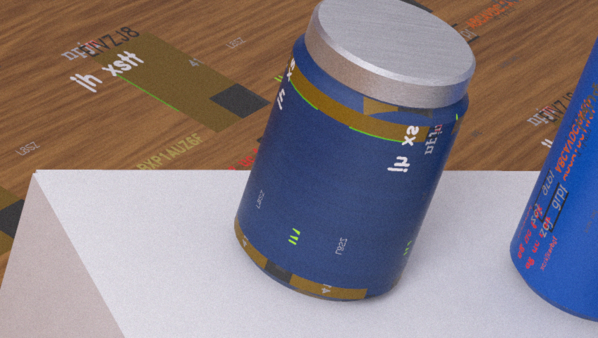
**Question:** Guess how far the spot at pixel (204, 277) is from the lens. [cm] A rough figure will do.
**Answer:** The camera is 95 cm from the spot at pixel (204, 277).

**Question:** How far from the camera would you say the spot at pixel (144, 239) is? [cm] A rough figure will do.
**Answer:** Its depth is about 96 cm.

**Question:** Length of the straight line joining the spot at pixel (170, 284) and the jar at (355, 148)? [cm] A rough figure will do.
**Answer:** I get 10 cm.

**Question:** Checking: how far is the spot at pixel (47, 101) from the spot at pixel (144, 239)? [cm] A rough figure will do.
**Answer:** About 70 cm apart.

**Question:** Determine the distance from the spot at pixel (273, 317) to the spot at pixel (204, 277). [cm] A rough figure will do.
**Answer:** Around 4 cm, point to point.

**Question:** Depth of the jar at (355, 148) from the viewer? [cm] A rough figure will do.
**Answer:** That's 91 cm.

**Question:** Measure the spot at pixel (171, 299) to the spot at pixel (365, 286), straight line. [cm] A rough figure will do.
**Answer:** It comes to 9 cm.

